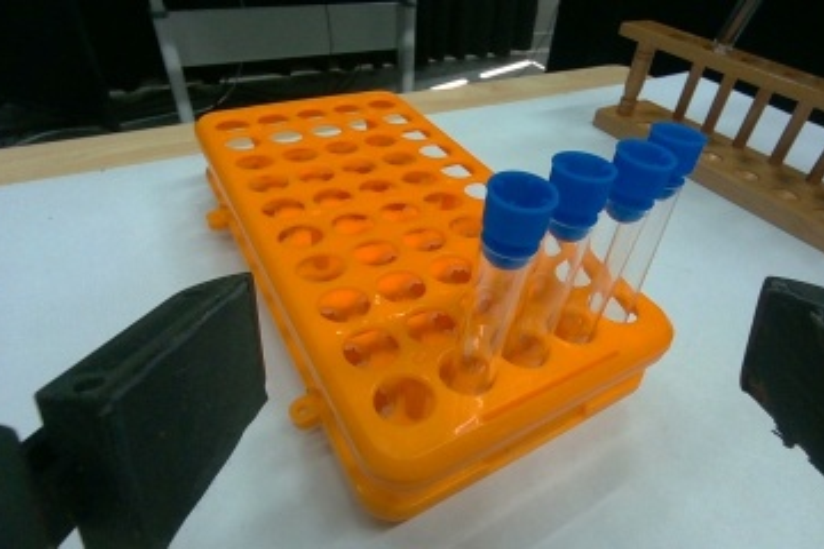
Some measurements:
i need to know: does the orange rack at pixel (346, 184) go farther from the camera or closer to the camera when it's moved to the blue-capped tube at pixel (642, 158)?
closer
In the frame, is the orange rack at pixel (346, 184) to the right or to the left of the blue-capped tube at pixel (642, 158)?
left
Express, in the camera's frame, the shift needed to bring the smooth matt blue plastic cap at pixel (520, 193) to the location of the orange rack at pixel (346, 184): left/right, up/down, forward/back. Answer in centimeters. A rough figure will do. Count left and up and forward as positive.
[7, 2, 12]
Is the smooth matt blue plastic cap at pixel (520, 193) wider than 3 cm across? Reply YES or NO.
NO.
